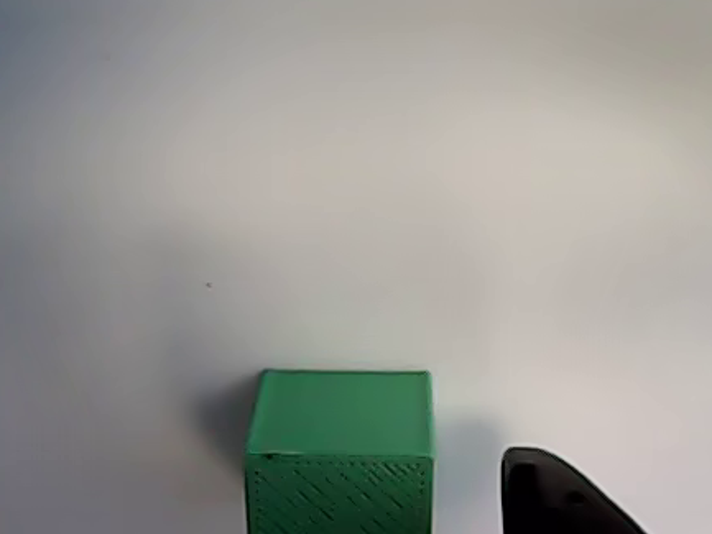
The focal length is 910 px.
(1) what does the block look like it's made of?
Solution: probably 3d-printed plastic
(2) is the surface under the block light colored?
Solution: yes, it's a pale whitish surface.
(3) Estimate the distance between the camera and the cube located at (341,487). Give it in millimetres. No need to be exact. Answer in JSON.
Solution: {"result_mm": 100}
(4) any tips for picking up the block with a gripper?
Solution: line the jaws up with its left and right sides and close them gently.
